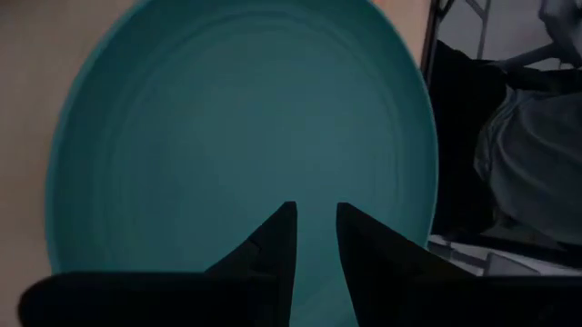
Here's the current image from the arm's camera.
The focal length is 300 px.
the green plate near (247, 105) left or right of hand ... left
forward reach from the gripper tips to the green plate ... 83 millimeters
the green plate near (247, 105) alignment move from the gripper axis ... left: 38 millimeters, then up: 29 millimeters
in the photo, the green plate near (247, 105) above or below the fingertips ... above
